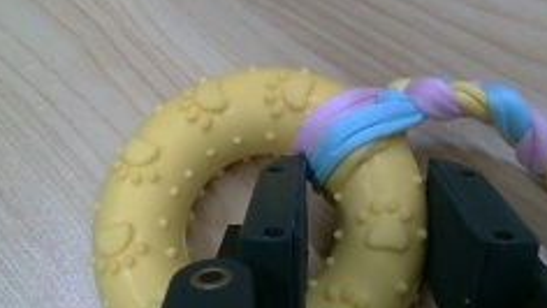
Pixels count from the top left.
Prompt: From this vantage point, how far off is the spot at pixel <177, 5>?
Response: 14.6 centimeters

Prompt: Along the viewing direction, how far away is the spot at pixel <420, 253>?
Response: 8.6 centimeters

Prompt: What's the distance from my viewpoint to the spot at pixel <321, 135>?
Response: 9.2 centimeters

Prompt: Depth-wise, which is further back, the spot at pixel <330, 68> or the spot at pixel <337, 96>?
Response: the spot at pixel <330, 68>

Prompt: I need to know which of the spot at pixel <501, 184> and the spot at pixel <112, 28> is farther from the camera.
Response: the spot at pixel <112, 28>

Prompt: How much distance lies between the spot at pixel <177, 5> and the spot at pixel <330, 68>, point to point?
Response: 4.8 centimeters

